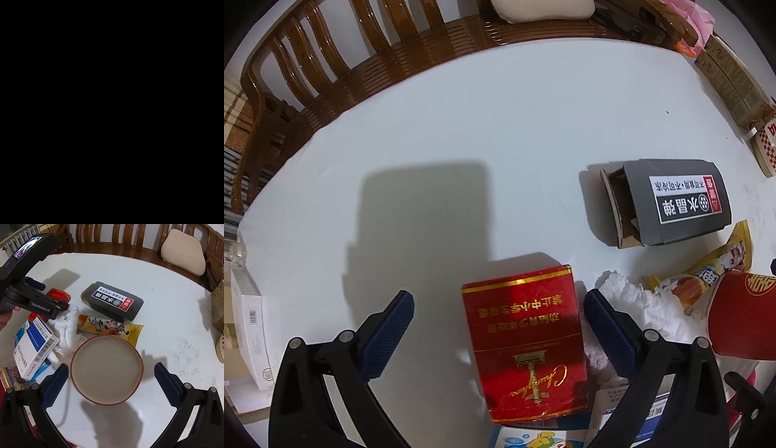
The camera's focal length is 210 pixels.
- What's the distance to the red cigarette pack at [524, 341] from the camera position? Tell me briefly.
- Roughly 91 millimeters.
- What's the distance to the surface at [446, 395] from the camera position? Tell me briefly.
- Roughly 109 millimeters.
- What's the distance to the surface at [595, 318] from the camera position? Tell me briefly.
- Roughly 92 millimeters.
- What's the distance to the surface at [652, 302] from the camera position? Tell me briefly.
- Roughly 88 millimeters.
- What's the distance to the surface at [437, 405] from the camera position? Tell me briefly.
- Roughly 108 millimeters.
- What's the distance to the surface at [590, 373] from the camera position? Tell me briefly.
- Roughly 94 millimeters.
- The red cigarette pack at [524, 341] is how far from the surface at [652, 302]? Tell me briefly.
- Looks like 73 millimeters.
